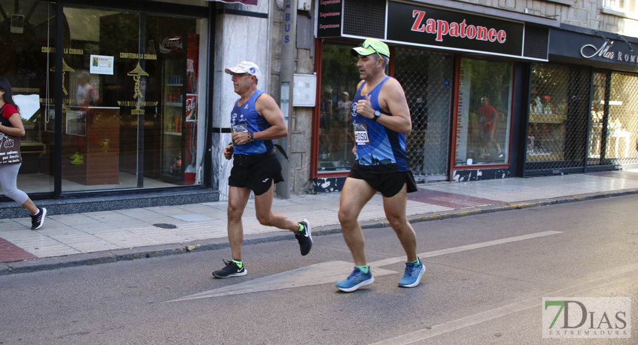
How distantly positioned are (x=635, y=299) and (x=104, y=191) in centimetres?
717

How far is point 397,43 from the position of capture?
39.2ft

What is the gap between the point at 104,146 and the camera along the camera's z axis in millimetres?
9750

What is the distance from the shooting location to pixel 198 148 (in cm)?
1048

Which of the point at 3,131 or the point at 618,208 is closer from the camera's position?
the point at 3,131

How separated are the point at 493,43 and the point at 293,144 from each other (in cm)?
528

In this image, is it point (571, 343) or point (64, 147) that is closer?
point (571, 343)

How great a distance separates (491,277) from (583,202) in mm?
6893

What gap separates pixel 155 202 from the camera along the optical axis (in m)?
9.51

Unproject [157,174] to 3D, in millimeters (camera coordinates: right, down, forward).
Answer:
(-2592, 32, 10250)

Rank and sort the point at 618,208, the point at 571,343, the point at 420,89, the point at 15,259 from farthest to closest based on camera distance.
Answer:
the point at 420,89 → the point at 618,208 → the point at 15,259 → the point at 571,343

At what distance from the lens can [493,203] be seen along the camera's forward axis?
11.0 meters

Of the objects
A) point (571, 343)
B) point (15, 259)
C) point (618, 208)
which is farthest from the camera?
point (618, 208)

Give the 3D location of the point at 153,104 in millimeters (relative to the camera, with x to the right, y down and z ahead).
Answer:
(-2613, -1073, 10047)

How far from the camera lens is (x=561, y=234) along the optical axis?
8.32m

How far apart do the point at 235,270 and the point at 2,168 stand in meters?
3.32

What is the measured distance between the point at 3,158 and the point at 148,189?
2844mm

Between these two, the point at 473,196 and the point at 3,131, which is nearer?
the point at 3,131

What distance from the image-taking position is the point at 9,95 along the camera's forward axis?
7.20 metres

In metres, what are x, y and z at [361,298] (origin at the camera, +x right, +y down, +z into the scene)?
(0.34, 1.03, 5.21)

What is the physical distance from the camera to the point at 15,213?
8148 mm

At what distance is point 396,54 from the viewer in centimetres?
1262

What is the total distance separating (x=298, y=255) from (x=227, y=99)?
3.96m
